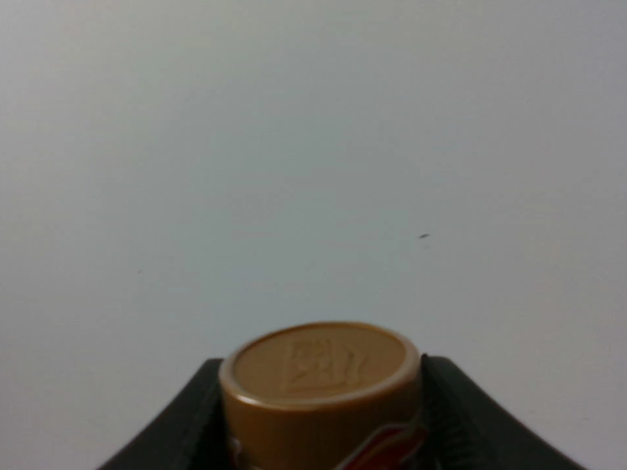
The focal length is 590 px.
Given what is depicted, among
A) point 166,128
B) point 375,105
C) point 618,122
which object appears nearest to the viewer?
point 618,122

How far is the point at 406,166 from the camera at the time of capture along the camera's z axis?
37.6 cm

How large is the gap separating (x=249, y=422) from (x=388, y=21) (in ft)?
1.016

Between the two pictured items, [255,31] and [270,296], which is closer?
[255,31]

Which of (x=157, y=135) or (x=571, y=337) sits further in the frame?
(x=157, y=135)

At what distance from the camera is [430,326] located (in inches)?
16.04

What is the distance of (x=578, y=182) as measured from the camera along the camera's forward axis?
1.113 feet

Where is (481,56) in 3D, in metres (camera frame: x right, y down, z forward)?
(0.095, -0.101, 0.339)

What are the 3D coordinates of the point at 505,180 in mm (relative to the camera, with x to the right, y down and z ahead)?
(114, -32, 355)

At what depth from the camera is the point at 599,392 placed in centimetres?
37.6

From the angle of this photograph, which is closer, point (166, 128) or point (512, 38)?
point (512, 38)

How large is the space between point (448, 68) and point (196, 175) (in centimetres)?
19.8

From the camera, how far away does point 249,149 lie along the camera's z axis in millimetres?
417

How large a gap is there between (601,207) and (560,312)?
0.232 ft

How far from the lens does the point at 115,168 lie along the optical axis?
471 mm

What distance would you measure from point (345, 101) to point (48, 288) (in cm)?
34.1

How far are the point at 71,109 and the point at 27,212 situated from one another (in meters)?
0.112

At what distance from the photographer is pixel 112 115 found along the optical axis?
17.97 inches

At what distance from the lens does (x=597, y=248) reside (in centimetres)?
34.7

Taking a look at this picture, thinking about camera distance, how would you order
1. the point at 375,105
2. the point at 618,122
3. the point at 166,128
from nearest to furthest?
the point at 618,122 < the point at 375,105 < the point at 166,128

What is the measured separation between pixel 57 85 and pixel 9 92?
54 mm

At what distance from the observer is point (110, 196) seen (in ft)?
1.582

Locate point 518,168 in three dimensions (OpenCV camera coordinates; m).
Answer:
(0.120, -0.039, 0.350)
